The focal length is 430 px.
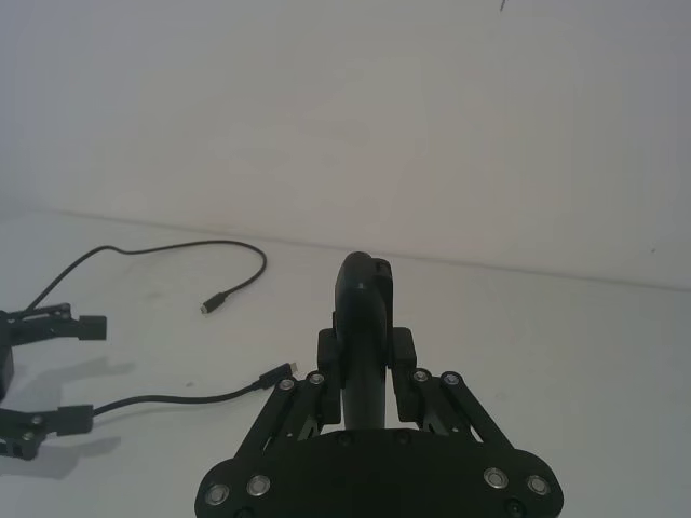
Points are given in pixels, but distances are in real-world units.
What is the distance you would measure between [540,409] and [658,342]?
183 mm

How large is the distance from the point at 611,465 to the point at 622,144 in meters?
0.35

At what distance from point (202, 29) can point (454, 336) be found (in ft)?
1.53

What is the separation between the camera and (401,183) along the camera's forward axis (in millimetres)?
558

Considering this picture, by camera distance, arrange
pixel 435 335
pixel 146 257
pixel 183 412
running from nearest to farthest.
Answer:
pixel 183 412, pixel 435 335, pixel 146 257

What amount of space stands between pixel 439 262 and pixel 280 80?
311mm

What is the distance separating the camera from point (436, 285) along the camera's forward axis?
0.52 meters

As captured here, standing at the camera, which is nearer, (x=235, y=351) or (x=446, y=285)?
(x=235, y=351)

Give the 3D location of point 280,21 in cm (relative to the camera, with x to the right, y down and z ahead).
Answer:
(-7.8, -27.7, 49.0)

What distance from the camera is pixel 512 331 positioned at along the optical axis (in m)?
0.46

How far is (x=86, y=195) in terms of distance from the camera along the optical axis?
669mm

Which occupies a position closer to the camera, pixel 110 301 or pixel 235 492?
pixel 235 492

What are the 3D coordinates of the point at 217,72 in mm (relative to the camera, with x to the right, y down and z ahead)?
(-164, -236, 533)

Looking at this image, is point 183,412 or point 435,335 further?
point 435,335

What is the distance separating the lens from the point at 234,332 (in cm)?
42.8

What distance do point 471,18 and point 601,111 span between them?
178 mm

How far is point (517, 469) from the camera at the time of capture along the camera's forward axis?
10.2cm

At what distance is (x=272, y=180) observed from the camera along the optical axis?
1.943ft

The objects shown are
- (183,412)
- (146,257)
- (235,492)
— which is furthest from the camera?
(146,257)

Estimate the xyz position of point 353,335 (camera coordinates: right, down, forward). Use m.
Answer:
(0.002, 0.028, 0.154)

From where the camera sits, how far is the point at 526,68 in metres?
0.46

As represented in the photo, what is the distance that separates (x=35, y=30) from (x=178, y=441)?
0.57 metres

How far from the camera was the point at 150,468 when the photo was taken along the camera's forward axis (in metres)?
0.30
